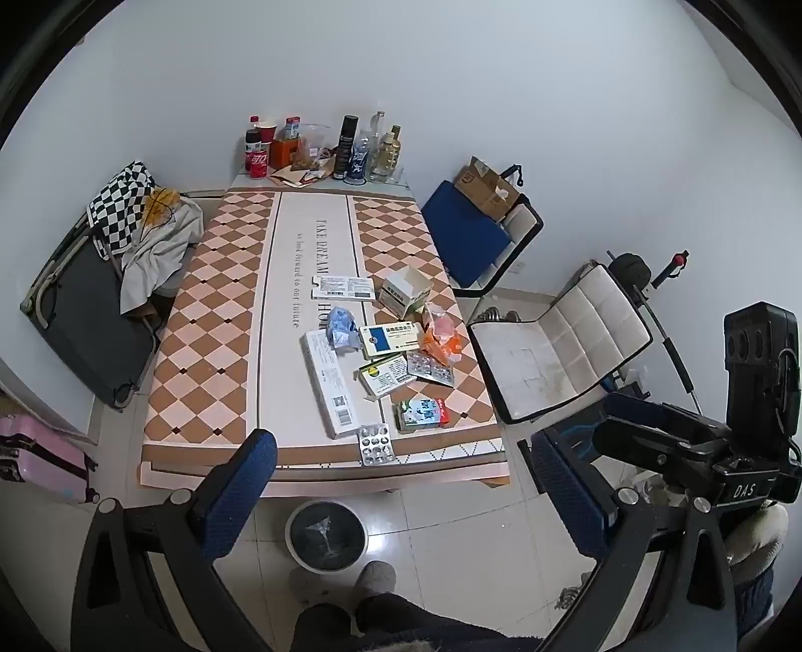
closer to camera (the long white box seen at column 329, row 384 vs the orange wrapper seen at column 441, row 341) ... long white box
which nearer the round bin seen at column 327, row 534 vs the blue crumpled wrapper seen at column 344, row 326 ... blue crumpled wrapper
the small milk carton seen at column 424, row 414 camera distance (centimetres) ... 55
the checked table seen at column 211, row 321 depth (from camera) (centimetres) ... 57
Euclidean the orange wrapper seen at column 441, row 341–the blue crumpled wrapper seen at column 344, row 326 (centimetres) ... 21
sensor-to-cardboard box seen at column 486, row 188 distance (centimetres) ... 111
